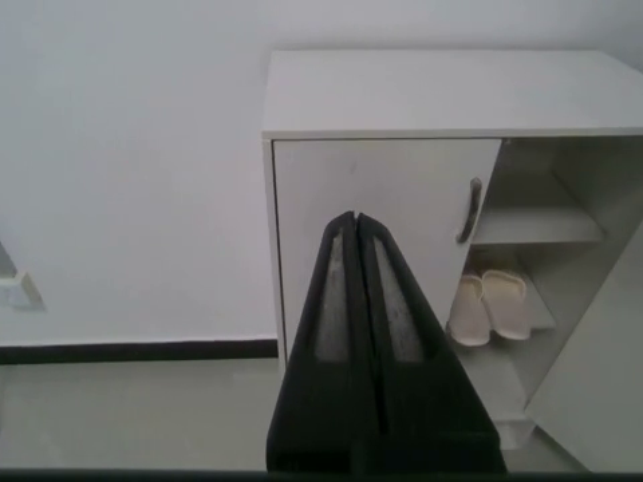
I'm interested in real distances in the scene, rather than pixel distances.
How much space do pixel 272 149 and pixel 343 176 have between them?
0.076 meters

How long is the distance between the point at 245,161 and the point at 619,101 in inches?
19.97

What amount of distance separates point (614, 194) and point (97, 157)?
2.511 ft

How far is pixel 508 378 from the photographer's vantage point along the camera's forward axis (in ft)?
2.884

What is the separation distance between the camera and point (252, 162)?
2.361 ft

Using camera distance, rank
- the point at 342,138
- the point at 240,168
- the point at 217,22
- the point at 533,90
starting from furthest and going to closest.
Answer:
the point at 240,168 > the point at 217,22 > the point at 533,90 > the point at 342,138

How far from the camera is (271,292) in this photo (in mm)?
916

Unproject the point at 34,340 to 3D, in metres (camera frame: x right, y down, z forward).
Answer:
(-0.642, 0.223, 0.974)

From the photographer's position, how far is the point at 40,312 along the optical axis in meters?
0.920

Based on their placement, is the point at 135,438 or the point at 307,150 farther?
the point at 135,438

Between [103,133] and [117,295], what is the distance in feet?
1.195

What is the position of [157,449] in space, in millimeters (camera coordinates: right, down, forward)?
(-335, 425, 890)

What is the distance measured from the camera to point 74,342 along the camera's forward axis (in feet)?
3.228

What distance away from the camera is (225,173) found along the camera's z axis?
2.396ft

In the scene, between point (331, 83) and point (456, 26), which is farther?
point (456, 26)

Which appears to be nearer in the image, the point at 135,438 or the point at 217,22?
the point at 217,22

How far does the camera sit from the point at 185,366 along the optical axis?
40.41 inches

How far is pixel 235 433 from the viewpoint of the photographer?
0.918 metres

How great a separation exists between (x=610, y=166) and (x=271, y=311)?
66.6cm

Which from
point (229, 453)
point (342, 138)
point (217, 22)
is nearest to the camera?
point (342, 138)

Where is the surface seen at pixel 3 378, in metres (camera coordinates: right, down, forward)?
(-0.727, 0.314, 0.995)

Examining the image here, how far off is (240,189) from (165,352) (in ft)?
1.594

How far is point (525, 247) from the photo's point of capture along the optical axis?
32.99 inches
